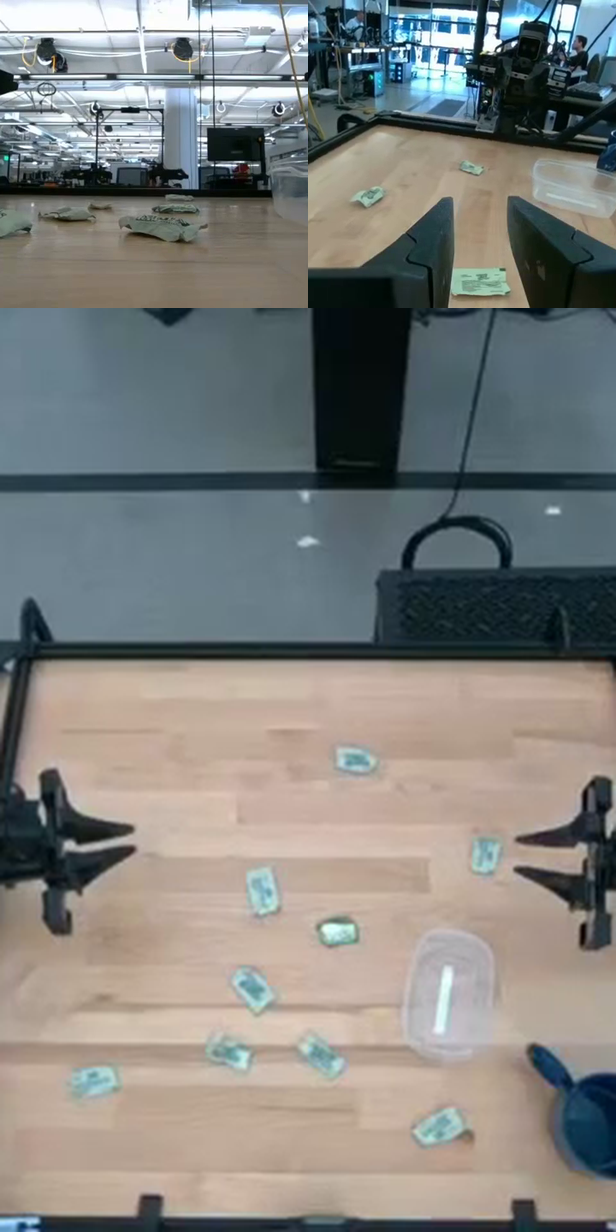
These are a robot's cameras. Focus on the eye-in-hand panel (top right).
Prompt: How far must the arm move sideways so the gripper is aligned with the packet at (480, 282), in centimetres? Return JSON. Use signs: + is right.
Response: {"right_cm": 1.8}

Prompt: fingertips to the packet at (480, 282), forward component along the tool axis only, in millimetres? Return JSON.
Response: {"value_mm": 132}

